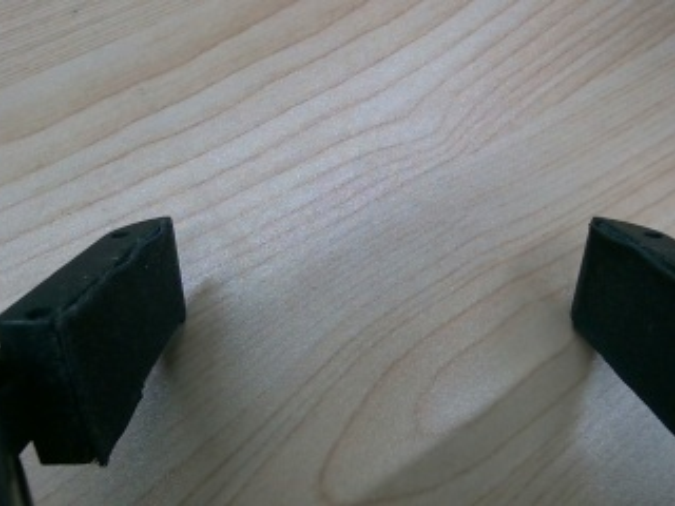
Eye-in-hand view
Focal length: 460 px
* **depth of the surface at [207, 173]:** 11.4 cm
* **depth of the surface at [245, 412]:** 9.2 cm
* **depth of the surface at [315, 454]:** 8.9 cm
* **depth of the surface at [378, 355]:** 9.6 cm
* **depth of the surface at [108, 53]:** 13.1 cm
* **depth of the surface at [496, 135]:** 11.9 cm
